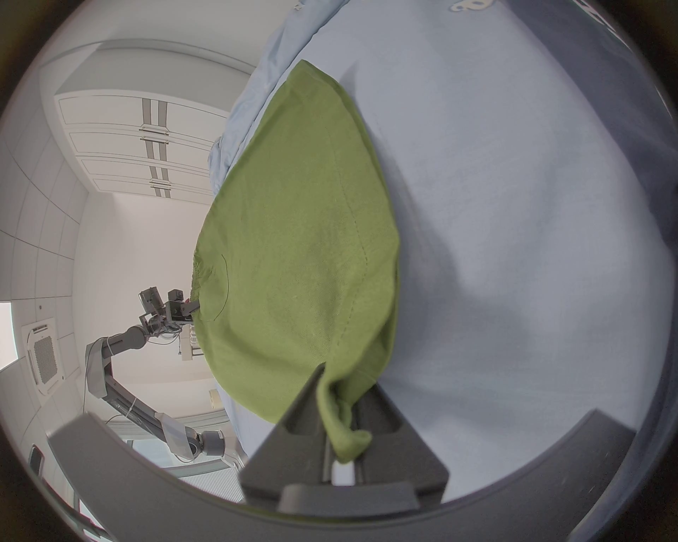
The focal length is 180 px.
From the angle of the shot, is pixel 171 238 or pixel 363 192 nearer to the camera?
pixel 363 192

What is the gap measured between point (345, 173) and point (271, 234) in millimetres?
86

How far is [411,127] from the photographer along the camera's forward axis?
0.236ft

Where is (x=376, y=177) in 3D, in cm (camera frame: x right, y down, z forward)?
(1.8, -4.6, 8.3)

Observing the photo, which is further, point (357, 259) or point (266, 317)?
point (266, 317)

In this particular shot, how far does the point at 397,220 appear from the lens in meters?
0.08

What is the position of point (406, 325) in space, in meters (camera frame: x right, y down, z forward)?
(0.029, 0.023, 0.073)

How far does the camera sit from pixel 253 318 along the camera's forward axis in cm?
17.0

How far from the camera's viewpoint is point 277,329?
5.49 inches

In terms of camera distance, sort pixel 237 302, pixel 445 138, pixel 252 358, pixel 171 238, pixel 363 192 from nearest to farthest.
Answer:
pixel 445 138 → pixel 363 192 → pixel 252 358 → pixel 237 302 → pixel 171 238

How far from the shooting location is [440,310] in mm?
62

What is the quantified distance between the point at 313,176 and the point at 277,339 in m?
0.13

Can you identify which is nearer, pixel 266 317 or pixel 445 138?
pixel 445 138

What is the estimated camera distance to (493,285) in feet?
0.16

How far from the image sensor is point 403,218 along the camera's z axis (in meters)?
0.07

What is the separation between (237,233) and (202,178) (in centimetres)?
194.3

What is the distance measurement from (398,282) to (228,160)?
81.9 cm

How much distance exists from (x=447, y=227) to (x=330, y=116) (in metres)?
0.11

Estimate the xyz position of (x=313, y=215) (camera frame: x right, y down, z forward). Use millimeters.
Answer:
(-16, -36, 113)

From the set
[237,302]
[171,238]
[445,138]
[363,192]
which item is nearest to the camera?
[445,138]

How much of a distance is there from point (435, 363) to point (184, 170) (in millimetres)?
2122

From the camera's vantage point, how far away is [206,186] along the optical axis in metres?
1.59

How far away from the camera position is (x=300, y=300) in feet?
0.39
